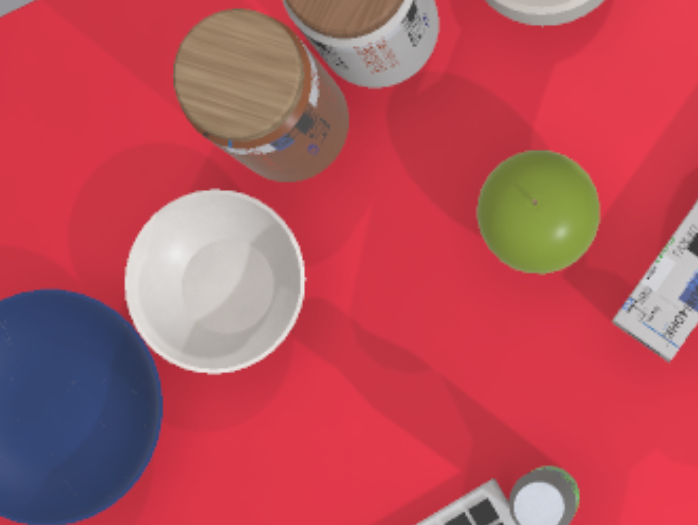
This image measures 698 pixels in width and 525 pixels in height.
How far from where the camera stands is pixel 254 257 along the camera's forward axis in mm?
1005

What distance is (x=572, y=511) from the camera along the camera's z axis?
2.797ft

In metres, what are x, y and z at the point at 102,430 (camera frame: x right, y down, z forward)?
(-0.175, 0.120, 1.011)

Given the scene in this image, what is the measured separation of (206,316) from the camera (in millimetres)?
1006

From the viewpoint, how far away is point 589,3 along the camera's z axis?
0.959 m

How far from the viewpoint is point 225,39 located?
0.877 m

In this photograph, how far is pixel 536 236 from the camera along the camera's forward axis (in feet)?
2.953

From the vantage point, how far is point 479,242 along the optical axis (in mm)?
979

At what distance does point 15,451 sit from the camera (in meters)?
1.020
